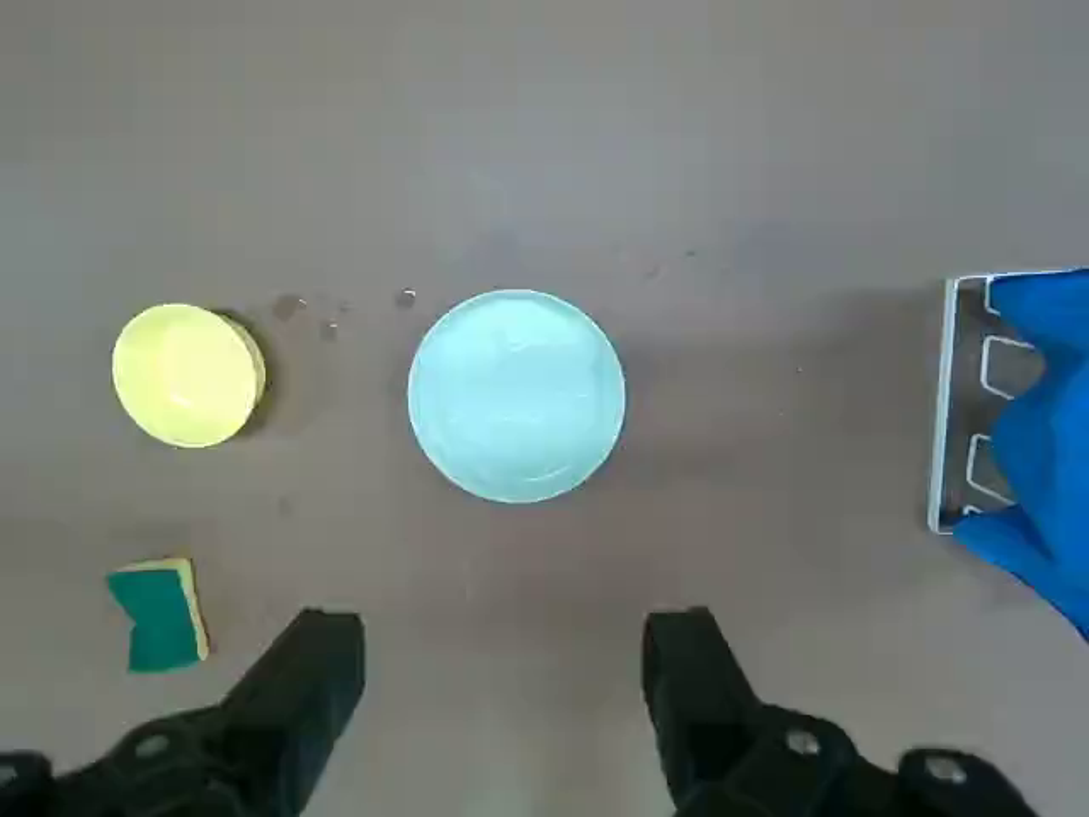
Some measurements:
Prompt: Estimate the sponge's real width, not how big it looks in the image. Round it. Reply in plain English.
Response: 3 in, roughly.

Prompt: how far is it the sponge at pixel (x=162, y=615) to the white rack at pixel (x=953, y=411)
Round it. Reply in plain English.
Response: Roughly 29 in.

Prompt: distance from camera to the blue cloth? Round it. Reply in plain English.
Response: I'd say 17 in.

